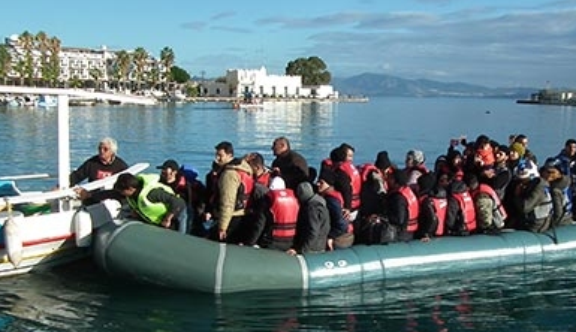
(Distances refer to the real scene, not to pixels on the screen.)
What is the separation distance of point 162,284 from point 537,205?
5.39 meters

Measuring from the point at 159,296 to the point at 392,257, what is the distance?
2985 millimetres

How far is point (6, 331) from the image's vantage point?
7.87 metres

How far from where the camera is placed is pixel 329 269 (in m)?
8.99

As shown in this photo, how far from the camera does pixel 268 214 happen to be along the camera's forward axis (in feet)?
30.2

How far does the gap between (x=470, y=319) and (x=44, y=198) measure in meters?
5.70

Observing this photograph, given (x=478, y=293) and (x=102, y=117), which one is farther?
(x=102, y=117)

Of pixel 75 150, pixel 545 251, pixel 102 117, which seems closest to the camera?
pixel 545 251

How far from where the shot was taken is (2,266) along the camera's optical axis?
9571 millimetres

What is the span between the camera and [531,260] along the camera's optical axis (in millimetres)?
9976

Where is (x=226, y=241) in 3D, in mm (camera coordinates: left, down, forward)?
(796, 994, 9535)

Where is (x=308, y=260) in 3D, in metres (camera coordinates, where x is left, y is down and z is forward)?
(-0.26, 1.19, 9.00)

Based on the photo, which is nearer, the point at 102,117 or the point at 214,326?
the point at 214,326

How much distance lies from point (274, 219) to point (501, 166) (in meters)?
3.92

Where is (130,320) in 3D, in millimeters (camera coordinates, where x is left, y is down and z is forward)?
(1741, 1728, 8135)

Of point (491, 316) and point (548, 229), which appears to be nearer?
point (491, 316)

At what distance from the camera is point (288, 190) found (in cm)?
912

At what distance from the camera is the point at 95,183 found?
1037cm

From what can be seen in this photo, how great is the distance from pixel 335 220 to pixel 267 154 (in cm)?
2087

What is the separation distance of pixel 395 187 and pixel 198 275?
2.88 meters

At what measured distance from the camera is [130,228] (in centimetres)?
909

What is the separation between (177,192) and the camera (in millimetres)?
9976

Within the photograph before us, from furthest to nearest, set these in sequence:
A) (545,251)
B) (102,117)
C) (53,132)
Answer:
(102,117) → (53,132) → (545,251)
